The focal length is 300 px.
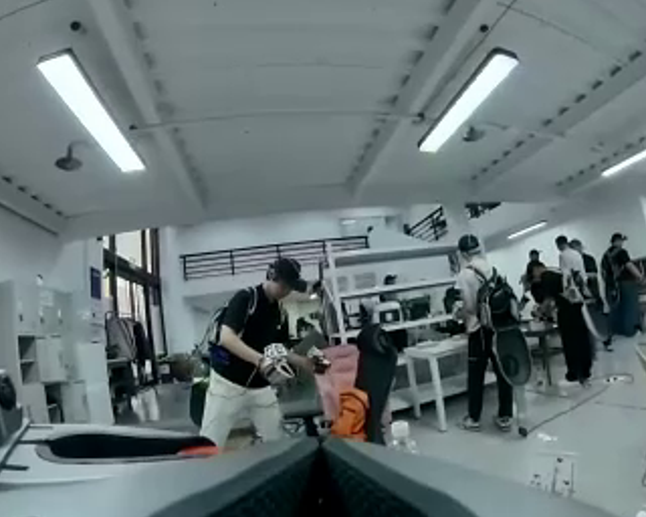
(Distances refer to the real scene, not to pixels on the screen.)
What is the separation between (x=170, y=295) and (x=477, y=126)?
4.71 m

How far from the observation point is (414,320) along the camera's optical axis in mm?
3330

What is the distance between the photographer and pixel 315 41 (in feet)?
6.03

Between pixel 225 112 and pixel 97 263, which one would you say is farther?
pixel 97 263

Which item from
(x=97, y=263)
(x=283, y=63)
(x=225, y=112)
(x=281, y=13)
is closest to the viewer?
(x=281, y=13)

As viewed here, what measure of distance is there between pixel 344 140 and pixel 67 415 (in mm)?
3974

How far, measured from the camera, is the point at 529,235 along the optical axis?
15.206 feet

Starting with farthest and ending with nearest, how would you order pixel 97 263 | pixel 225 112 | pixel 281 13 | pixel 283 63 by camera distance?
pixel 97 263
pixel 225 112
pixel 283 63
pixel 281 13

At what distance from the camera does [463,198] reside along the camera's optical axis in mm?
4192

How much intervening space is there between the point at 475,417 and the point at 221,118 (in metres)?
3.33

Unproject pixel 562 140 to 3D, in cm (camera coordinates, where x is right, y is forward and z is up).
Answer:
(295.4, 314.1, 154.6)

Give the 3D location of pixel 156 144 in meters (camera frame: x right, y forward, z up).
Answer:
(-1.509, 2.551, 1.062)

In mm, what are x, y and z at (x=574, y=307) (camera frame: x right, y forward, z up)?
(2788, 2772, -490)

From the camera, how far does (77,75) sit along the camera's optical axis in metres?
1.25

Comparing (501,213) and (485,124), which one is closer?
(485,124)

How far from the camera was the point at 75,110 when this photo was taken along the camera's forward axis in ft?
4.78

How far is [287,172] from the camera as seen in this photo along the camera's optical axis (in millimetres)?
3497

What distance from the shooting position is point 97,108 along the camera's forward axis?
1.51 meters

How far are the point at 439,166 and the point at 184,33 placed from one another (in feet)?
10.50

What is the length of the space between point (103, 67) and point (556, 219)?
598.7 centimetres

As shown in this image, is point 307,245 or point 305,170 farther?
point 307,245

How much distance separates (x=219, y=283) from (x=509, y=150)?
4.52 metres

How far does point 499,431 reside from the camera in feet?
6.89
